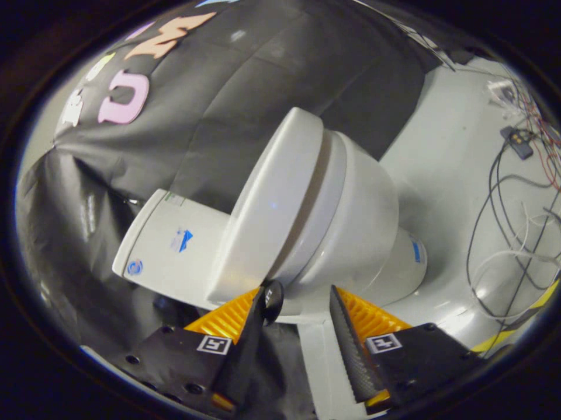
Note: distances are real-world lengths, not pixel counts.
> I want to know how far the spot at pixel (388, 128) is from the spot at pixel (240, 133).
approx. 540 millimetres
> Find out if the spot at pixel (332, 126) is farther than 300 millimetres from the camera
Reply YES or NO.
YES
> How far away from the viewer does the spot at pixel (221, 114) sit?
approx. 548 millimetres
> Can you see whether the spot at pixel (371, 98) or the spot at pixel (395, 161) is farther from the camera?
the spot at pixel (395, 161)
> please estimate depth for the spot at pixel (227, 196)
approx. 761 millimetres
